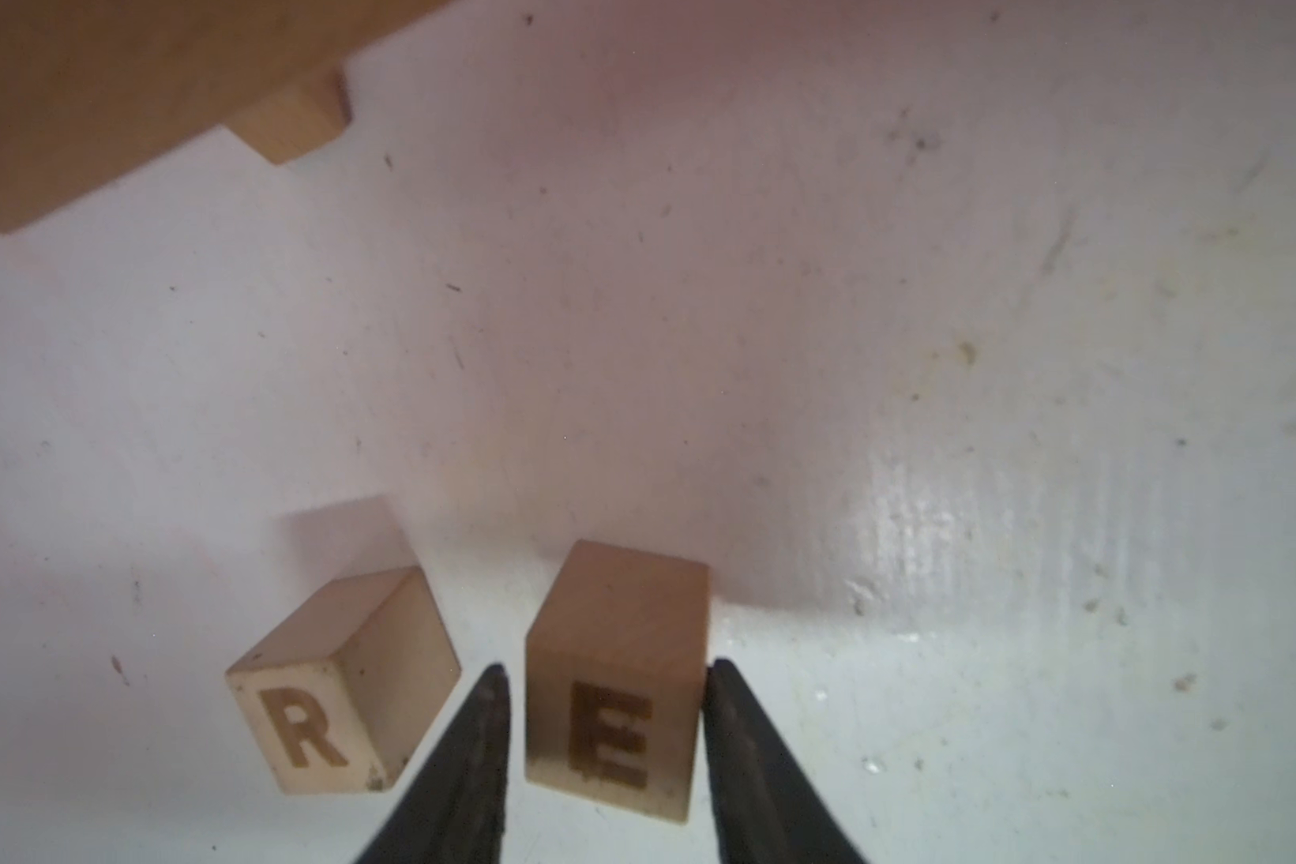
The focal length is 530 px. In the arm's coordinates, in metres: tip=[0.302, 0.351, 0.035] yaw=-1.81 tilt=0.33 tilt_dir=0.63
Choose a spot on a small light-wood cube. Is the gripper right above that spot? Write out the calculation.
Small light-wood cube: at (615, 651)
Spot straight below the gripper: (620, 692)
Offset right in the image ~ 0.001 m
Offset up in the image ~ 0.013 m
Image right, in the arm's axes = (cos(yaw), sin(yaw)) = (cos(-1.81), sin(-1.81)) = (-0.237, -0.972)
Image up, in the arm's axes = (-sin(yaw), cos(yaw)) = (0.972, -0.237)
Move = offset right * image right + offset up * image up = 0.001 * (-0.237, -0.972) + 0.013 * (0.972, -0.237) = (0.012, -0.004) m
Target = tip + move = (0.302, 0.351) + (0.012, -0.004) = (0.314, 0.347) m
Distance to move = sqrt(0.012**2 + (-0.004)**2) = 0.013 m
Lined up (within 0.02 m)? 0.013 < 0.02, so yes
